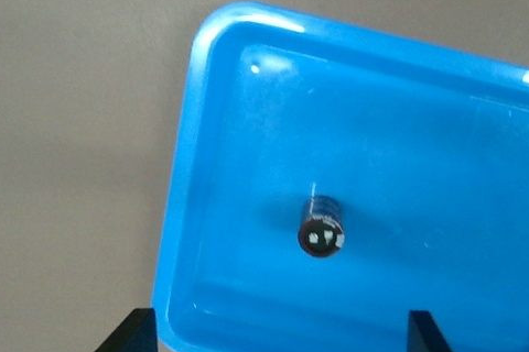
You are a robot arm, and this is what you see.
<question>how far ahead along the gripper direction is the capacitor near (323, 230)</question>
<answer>4.5 in.</answer>
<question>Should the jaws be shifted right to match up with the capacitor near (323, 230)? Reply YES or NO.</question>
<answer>YES.</answer>
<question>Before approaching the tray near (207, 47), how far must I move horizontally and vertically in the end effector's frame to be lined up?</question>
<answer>2.1 in left and 5.2 in up.</answer>
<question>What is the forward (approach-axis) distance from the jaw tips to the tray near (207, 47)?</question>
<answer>4.6 in.</answer>
